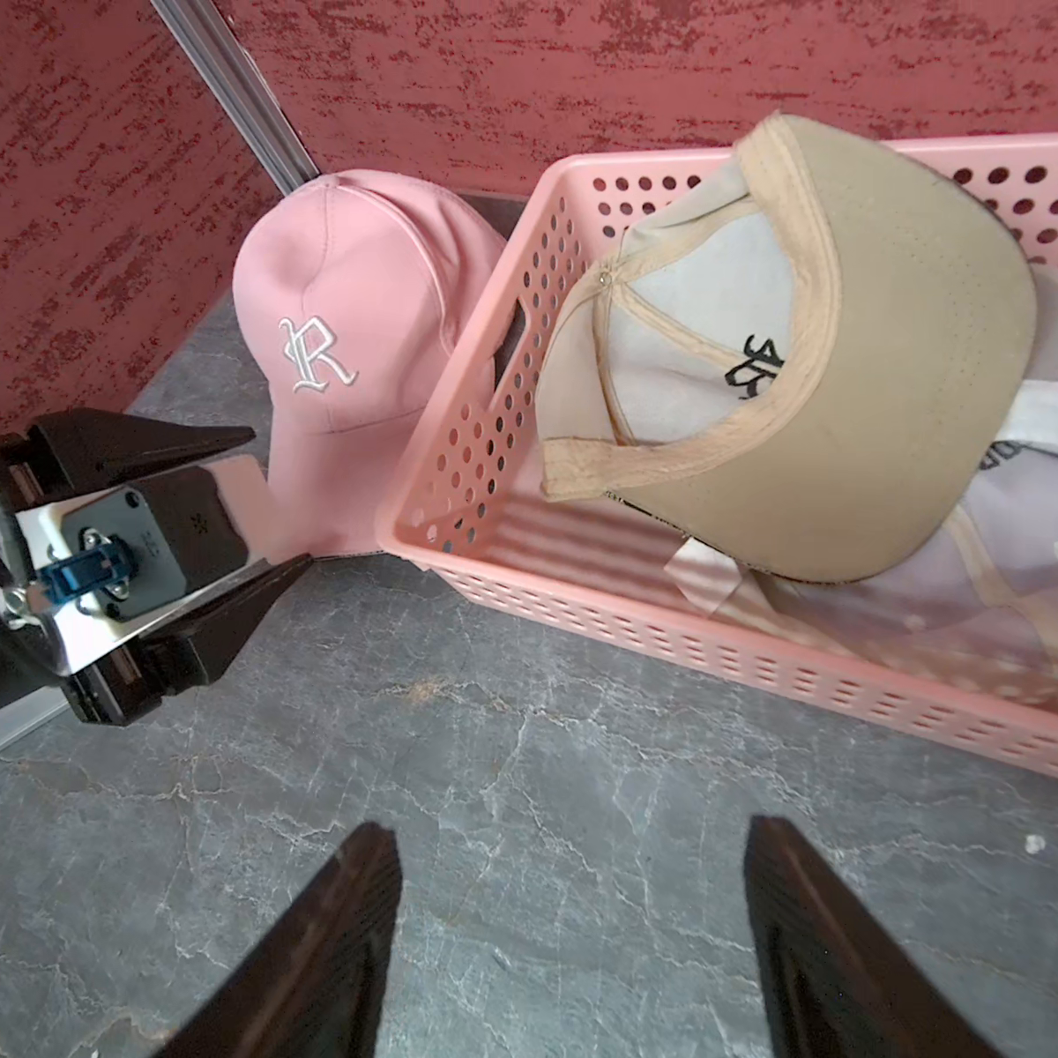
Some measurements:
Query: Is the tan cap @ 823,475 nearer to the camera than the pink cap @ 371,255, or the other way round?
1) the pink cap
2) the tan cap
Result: 2) the tan cap
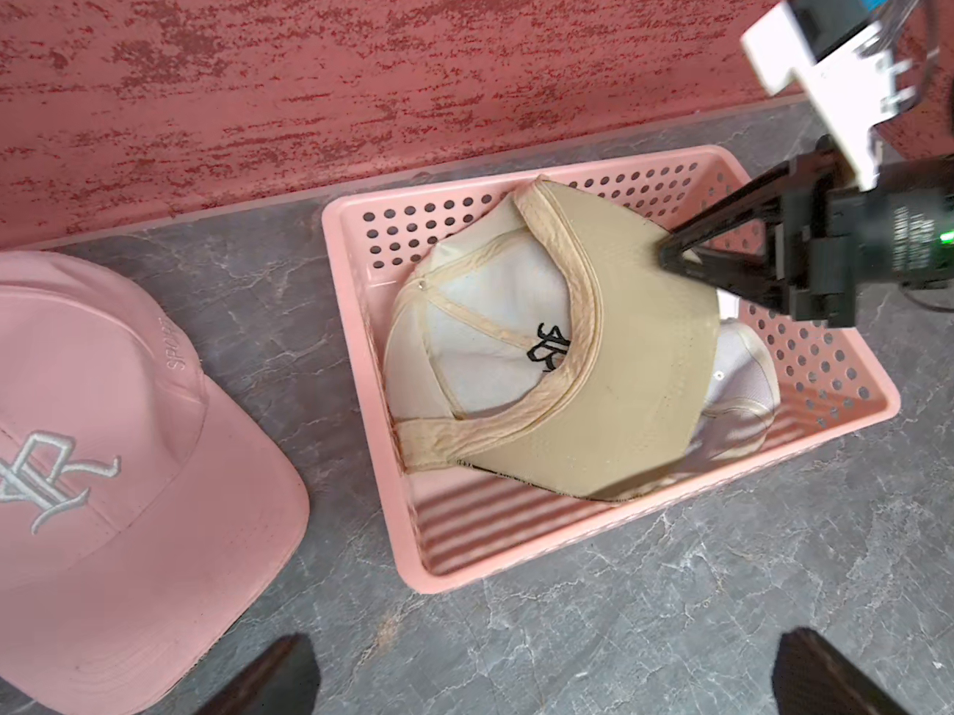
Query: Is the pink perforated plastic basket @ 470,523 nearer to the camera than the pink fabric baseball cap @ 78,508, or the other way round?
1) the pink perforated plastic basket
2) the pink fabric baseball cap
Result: 2) the pink fabric baseball cap
